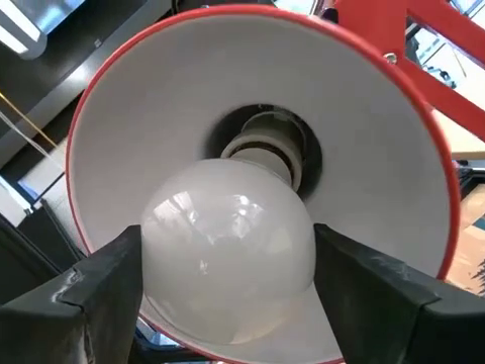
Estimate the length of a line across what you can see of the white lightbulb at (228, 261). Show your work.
True span ≈ 5.6 cm
Endpoints: (226, 159), (231, 343)
Span in the image = √((231 − 226)² + (343 − 159)²) = 184 px
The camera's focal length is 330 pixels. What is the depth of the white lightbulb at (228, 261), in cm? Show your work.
Distance = focal length × true span ÷ span in the image = 330 × 5.6 ÷ 184 = 10.0 cm
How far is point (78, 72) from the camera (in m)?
3.17
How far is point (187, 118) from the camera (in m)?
0.15
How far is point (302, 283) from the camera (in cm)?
9.6
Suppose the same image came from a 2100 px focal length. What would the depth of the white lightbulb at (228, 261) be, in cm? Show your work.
Distance = focal length × true span ÷ span in the image = 2100 × 5.6 ÷ 184 = 63.9 cm
